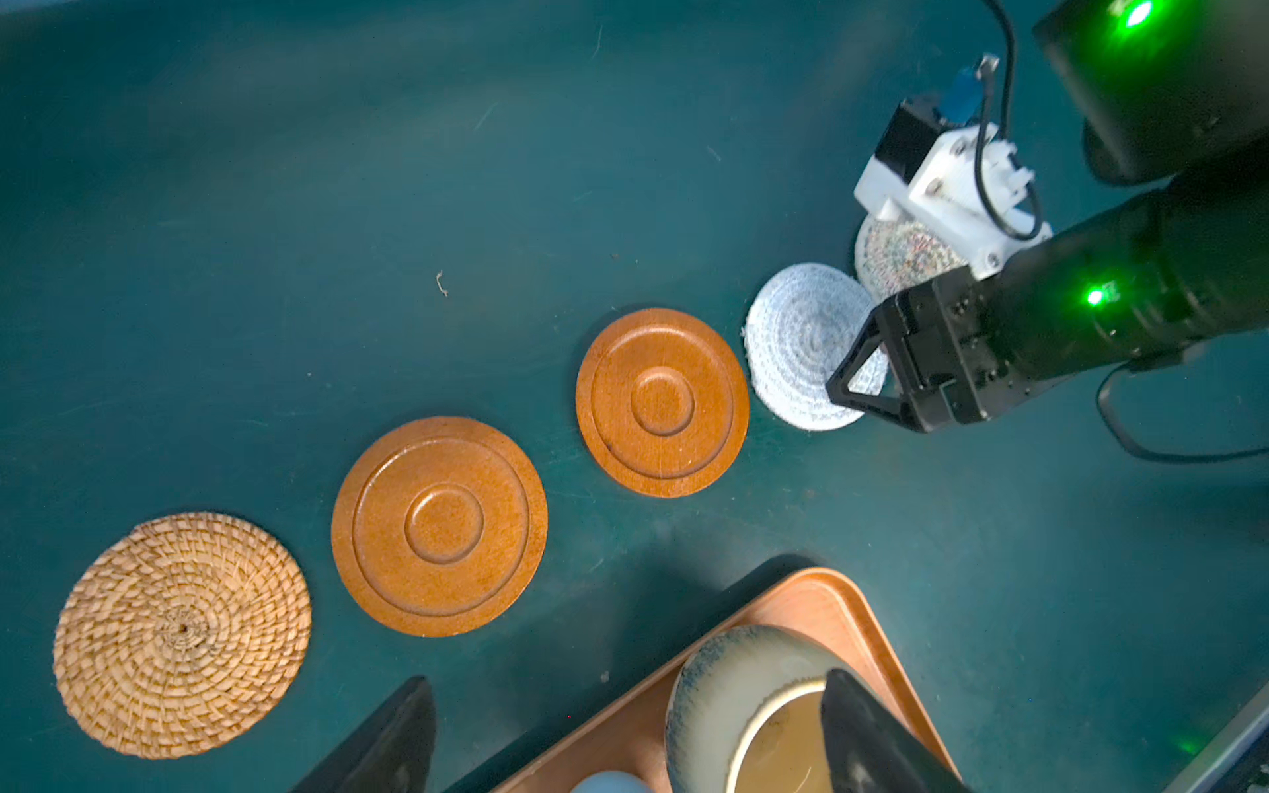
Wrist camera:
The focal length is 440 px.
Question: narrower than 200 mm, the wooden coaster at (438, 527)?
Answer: yep

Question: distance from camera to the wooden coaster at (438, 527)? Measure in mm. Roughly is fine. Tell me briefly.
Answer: 239 mm from the camera.

